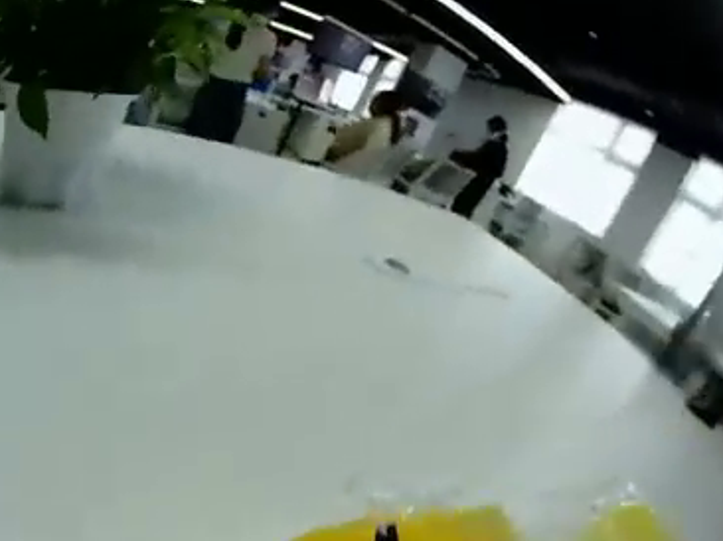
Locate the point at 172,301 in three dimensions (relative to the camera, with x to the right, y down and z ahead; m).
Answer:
(-0.146, 0.020, 0.300)

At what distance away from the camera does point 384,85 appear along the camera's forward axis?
18.575ft

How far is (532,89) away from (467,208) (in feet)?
9.556

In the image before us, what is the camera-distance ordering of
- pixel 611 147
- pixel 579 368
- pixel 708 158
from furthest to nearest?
pixel 611 147 → pixel 708 158 → pixel 579 368

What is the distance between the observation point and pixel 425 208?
1130mm

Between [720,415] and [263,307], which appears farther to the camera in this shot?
[720,415]

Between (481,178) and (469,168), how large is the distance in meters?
0.152

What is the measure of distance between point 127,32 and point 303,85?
3.210 metres

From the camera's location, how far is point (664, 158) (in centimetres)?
359.2

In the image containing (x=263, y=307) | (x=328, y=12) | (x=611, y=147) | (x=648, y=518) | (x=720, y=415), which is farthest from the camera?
(x=328, y=12)

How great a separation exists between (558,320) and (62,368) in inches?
29.26

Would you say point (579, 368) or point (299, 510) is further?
point (579, 368)

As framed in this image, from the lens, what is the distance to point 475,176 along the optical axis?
329.7cm

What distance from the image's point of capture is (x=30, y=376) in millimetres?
175

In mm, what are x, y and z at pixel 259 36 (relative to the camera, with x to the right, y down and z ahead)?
(-665, -1521, 2333)

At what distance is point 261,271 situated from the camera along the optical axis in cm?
40.3

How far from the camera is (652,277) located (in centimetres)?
351.3

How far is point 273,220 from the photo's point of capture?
55.1 cm

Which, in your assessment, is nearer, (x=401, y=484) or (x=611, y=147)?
(x=401, y=484)

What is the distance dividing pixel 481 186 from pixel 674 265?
2.215 meters

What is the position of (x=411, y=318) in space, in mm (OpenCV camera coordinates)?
(54, 52, 445)

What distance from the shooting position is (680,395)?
66.3 cm

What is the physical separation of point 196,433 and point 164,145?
25.36 inches
